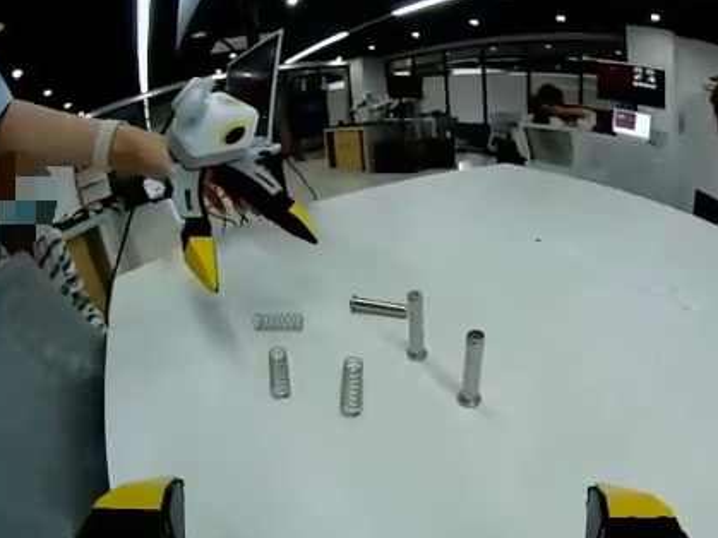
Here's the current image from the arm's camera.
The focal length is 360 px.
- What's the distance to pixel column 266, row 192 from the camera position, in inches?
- approx. 14.8 inches
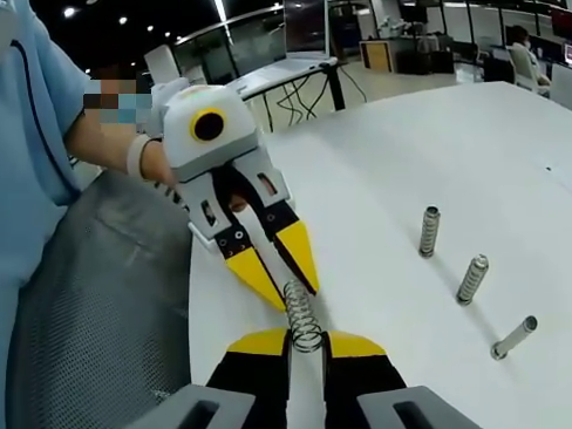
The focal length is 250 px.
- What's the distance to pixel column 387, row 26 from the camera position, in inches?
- approx. 142.1 inches
